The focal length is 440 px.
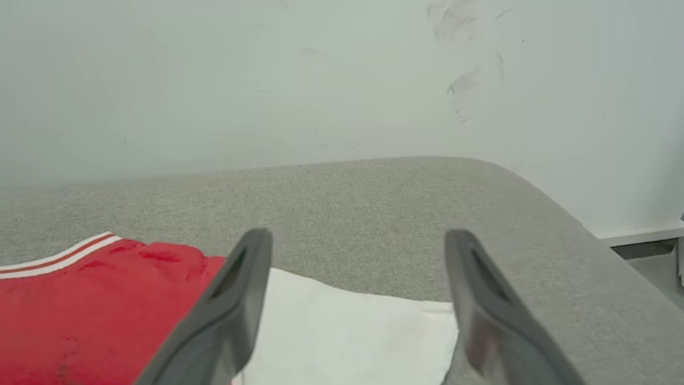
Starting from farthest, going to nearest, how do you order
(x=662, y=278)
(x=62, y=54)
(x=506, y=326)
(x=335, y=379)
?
1. (x=662, y=278)
2. (x=62, y=54)
3. (x=335, y=379)
4. (x=506, y=326)

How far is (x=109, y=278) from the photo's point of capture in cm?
25.6

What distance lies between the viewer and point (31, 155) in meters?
0.52

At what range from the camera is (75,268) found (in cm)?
26.2

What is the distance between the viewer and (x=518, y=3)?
1.844 feet

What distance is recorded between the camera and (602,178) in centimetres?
73.8

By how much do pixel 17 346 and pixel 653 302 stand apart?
0.37 meters

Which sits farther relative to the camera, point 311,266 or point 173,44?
point 173,44

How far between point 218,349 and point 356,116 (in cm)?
52.6

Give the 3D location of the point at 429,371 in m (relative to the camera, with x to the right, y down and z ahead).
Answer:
(0.044, 0.089, 0.211)

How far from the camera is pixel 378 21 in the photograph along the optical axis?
535mm

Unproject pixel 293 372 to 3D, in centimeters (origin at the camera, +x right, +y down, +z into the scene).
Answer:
(-2.4, 8.7, 20.7)

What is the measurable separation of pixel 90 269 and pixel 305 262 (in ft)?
0.43

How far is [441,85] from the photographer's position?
59.1 cm

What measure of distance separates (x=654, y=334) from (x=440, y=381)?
14.4cm

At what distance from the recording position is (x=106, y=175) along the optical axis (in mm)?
553

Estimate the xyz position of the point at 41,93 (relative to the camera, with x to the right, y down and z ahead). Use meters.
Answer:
(-0.336, -0.111, 0.495)

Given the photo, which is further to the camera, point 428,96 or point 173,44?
point 428,96

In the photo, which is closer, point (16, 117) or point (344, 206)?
point (344, 206)

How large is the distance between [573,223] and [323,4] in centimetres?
36.0

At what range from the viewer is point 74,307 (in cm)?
23.6

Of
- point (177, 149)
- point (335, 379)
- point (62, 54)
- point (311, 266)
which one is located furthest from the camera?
point (177, 149)

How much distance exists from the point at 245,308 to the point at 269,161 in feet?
1.69
